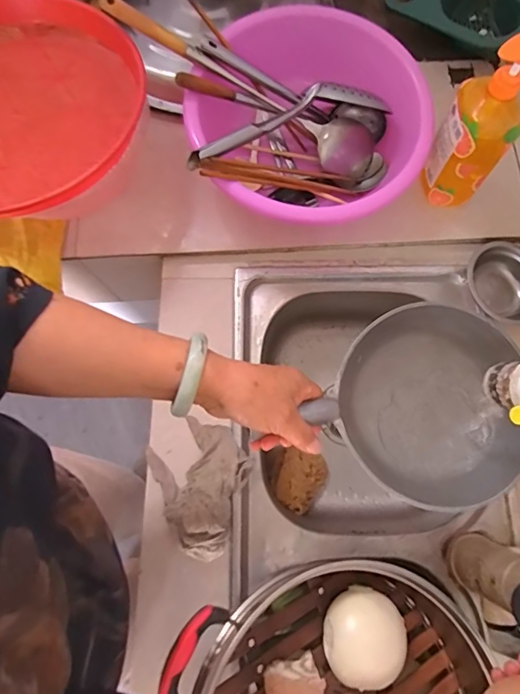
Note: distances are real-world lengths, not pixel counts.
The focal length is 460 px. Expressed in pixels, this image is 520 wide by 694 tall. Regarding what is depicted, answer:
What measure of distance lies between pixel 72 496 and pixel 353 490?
1.491 feet

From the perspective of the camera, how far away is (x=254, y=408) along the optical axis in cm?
40.7

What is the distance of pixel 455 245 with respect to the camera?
0.693m

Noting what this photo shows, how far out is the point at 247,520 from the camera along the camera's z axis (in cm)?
61.2

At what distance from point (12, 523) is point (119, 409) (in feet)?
3.656

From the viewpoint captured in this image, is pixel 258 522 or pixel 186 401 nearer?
pixel 186 401

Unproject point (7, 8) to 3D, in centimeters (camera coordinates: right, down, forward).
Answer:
(-34.5, -46.4, 60.4)

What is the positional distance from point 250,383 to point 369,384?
189mm

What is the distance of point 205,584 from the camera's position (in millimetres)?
592

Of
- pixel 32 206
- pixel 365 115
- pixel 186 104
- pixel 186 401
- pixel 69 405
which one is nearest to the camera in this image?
pixel 186 401

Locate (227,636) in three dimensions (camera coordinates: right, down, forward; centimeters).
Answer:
(-3.4, 31.9, 54.7)

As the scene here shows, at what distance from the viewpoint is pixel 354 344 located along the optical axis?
0.480 metres

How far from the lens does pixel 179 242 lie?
0.724 m

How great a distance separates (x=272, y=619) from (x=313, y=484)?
0.696ft

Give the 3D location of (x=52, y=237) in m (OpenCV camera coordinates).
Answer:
(-0.302, -0.163, 0.674)

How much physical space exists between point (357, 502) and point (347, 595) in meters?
0.192

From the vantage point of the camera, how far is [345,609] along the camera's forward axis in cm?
56.3

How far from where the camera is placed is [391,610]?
21.94 inches

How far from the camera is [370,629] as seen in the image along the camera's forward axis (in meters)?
0.549

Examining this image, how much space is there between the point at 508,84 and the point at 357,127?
23.6 centimetres

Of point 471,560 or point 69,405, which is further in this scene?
point 69,405

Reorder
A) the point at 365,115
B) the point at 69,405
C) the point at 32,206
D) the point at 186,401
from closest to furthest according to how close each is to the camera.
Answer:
the point at 186,401, the point at 32,206, the point at 365,115, the point at 69,405
